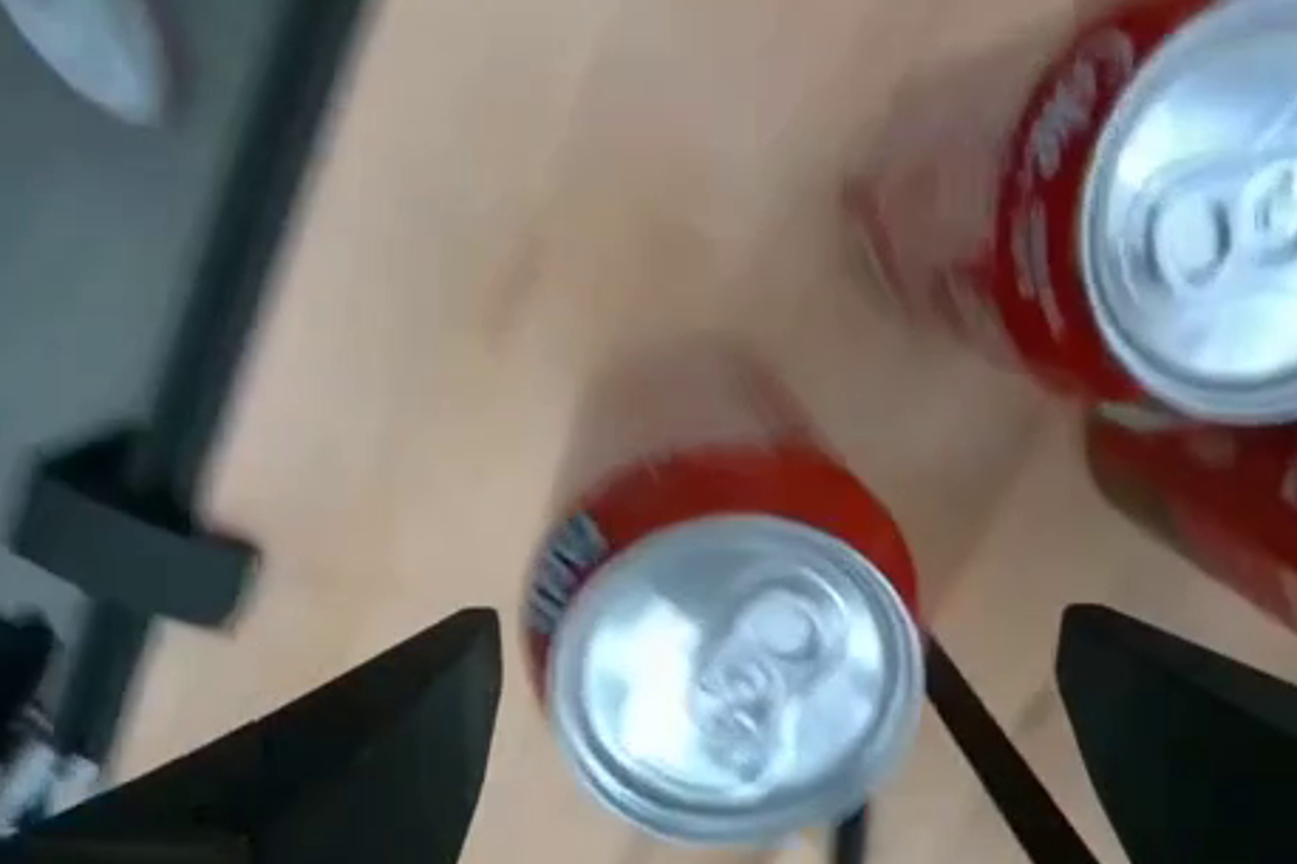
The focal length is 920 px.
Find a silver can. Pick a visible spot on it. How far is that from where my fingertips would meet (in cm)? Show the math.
Where the fingertips would meet: at (792, 638), depth ≈ 10.9 cm
Silver can: at (740, 655), depth ≈ 12.8 cm
Ahead = object depth − fingertip depth = 12.8 − 10.9 = 1.9 cm
Right of the fingertips ≈ -0.5 cm
Down from the fingertips ≈ 0.6 cm
Total distance = √(ahead² + right² + down²) = √(1.9² + (-0.5)² + 0.6²) = 2.1 cm
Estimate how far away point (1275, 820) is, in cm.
7.2
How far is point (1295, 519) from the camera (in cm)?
16.9
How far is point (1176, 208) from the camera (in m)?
0.11
